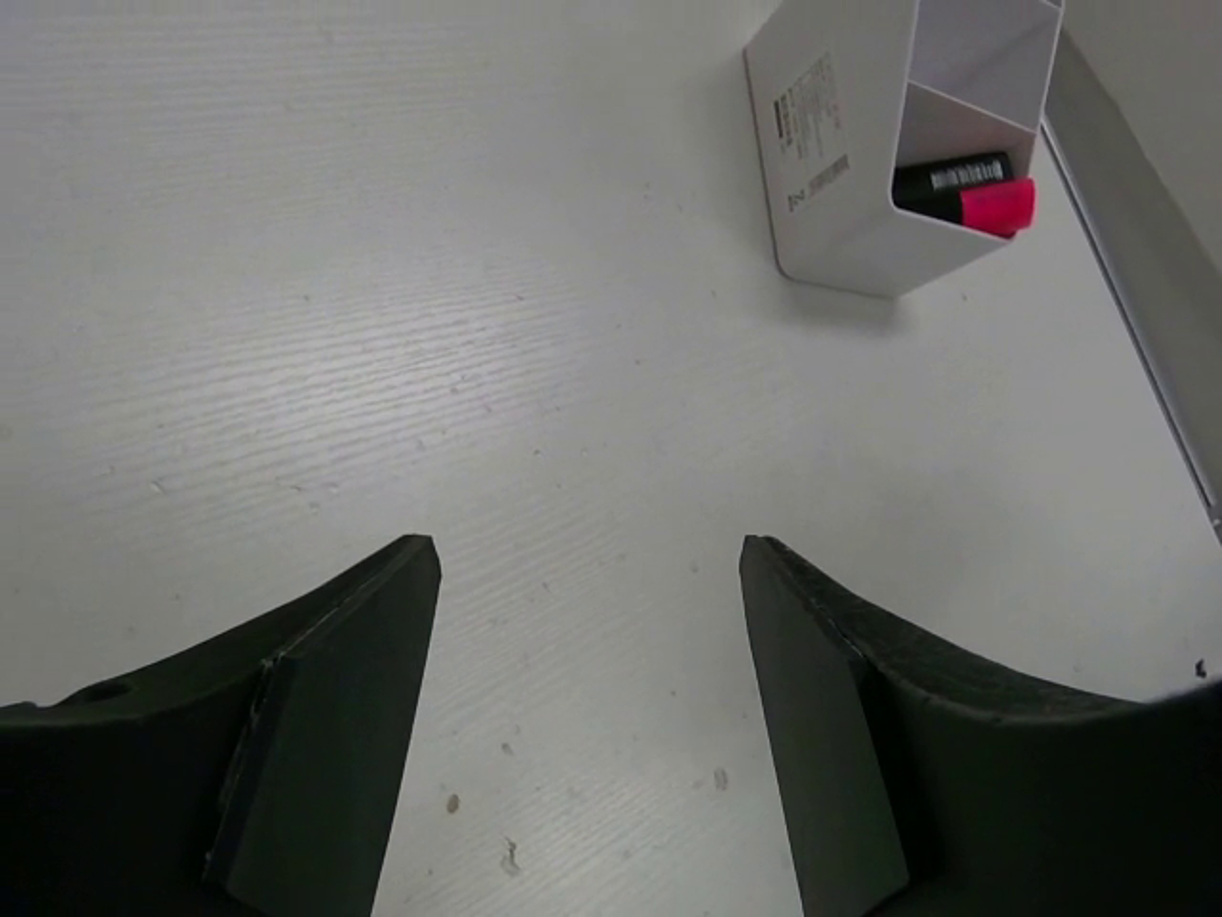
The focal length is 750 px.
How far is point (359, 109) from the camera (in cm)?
28.3
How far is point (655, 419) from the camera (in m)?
0.32
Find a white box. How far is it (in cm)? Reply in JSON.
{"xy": [867, 86], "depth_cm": 32.2}
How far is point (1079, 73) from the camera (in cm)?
58.2
